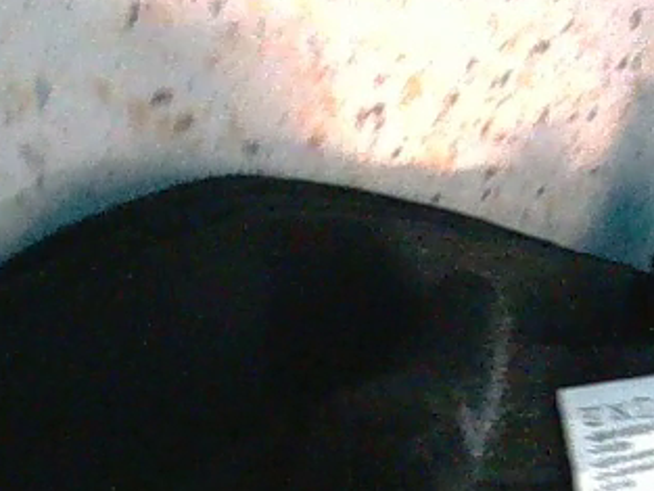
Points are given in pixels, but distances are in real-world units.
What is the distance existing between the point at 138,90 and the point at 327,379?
34mm

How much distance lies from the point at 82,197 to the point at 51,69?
0.47 inches

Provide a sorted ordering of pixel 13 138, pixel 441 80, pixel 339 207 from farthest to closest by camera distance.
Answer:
pixel 441 80 → pixel 339 207 → pixel 13 138

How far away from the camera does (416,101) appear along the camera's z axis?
115 millimetres

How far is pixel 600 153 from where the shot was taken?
6.52 inches

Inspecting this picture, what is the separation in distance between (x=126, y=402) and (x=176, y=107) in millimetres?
31

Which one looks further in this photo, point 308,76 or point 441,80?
point 441,80

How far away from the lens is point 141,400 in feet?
0.239

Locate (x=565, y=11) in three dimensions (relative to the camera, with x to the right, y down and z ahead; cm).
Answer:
(3.9, -3.9, 14.3)

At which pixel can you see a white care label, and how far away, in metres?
(638, 469), 0.117 metres

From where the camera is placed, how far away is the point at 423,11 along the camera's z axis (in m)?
0.113

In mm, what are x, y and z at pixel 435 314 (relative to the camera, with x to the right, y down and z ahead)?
(10, 7, 81)

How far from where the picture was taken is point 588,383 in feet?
0.383

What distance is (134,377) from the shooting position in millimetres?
73

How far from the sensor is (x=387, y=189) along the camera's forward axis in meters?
0.114

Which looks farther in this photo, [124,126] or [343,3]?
[343,3]

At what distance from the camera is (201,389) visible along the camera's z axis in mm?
75

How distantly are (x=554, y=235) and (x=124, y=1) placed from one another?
0.102 m
